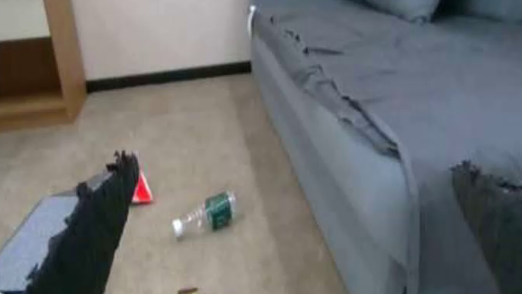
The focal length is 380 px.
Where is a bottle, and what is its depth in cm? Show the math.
Location: (203, 213)
Endpoints: (172, 230), (235, 204)
Size in pixels = sqrt((235 - 172)**2 + (230 - 204)**2) = 68 px
Physical size ~ 16.5 cm
Depth = focal length * physical size / size in pixels = 380 * 16.5 / 68 = 92.2 cm
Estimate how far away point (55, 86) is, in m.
1.655
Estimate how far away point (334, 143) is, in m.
0.709
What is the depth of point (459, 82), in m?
0.753
